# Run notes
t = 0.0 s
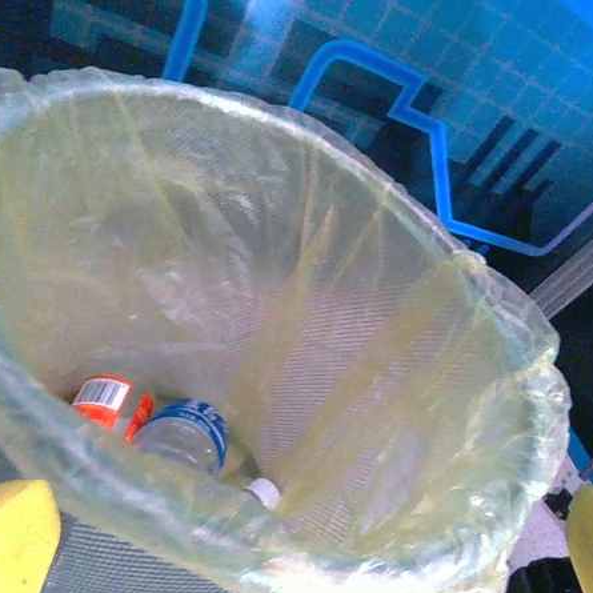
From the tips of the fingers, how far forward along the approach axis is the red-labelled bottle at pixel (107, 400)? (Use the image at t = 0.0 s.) 9.7 inches
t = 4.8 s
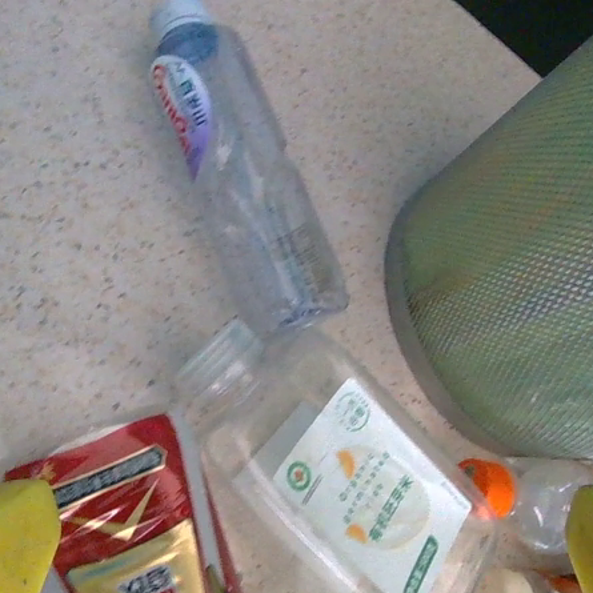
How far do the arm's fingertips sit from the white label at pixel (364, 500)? 5.3 inches
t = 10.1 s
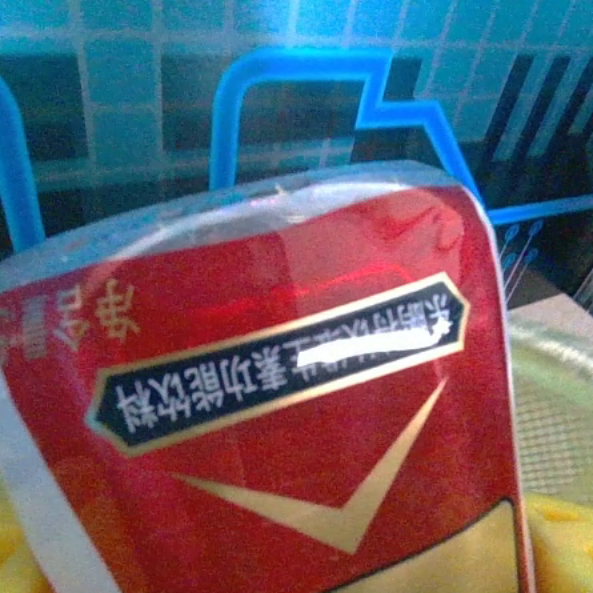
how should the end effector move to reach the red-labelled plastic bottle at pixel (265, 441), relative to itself left: 0.2 inches; up: 1.4 inches; back: 0.9 inches
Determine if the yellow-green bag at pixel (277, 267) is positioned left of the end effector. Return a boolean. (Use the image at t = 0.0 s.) true
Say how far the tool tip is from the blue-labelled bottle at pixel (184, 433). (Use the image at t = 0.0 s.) 11.7 inches
